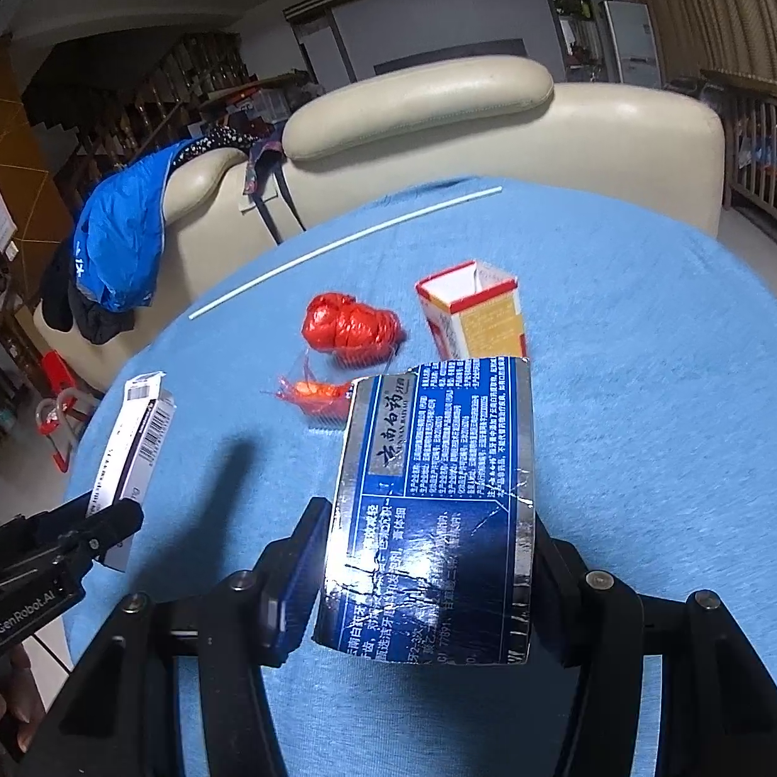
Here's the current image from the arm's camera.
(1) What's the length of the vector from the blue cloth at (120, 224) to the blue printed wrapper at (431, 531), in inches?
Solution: About 40.0 inches, straight-line.
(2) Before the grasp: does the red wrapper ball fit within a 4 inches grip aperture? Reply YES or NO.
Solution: YES
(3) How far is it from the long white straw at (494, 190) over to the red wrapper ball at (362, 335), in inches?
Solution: Roughly 17.8 inches.
